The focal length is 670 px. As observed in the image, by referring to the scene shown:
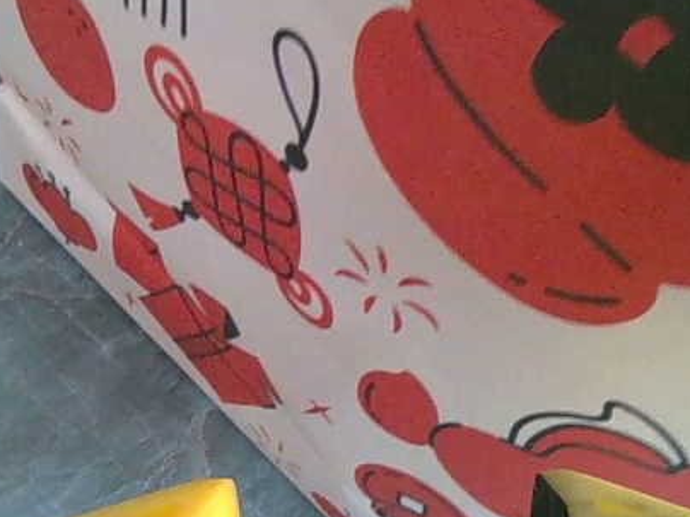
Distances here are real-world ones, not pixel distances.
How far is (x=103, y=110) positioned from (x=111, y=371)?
108 mm

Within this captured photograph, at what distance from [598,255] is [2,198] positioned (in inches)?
8.72

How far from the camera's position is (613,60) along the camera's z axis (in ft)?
0.270

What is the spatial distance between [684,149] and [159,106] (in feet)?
0.348

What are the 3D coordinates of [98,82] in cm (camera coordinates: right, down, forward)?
(-5.7, -4.1, 15.8)

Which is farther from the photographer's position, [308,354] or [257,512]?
[257,512]

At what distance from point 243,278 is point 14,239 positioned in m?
0.121

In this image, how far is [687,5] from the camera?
0.245ft

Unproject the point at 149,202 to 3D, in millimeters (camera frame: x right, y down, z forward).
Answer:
(-50, -14, 175)

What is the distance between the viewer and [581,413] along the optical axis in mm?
117

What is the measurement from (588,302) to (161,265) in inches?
5.03

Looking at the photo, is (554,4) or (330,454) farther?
(330,454)

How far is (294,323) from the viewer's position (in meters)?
0.163

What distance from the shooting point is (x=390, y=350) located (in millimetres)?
142

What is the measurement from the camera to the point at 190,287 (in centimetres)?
19.0

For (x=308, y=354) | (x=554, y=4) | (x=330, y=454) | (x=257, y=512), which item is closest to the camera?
(x=554, y=4)

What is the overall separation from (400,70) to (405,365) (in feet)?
0.214

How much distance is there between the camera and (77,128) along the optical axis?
17.9cm

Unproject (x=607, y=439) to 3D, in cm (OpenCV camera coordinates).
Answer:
(4.7, 3.2, 11.7)

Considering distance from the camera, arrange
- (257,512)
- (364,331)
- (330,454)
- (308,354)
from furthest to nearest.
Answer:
(257,512) → (330,454) → (308,354) → (364,331)

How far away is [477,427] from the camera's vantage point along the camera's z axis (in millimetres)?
138

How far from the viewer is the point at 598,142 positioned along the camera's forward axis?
0.089m

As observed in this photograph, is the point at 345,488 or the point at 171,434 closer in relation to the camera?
the point at 345,488
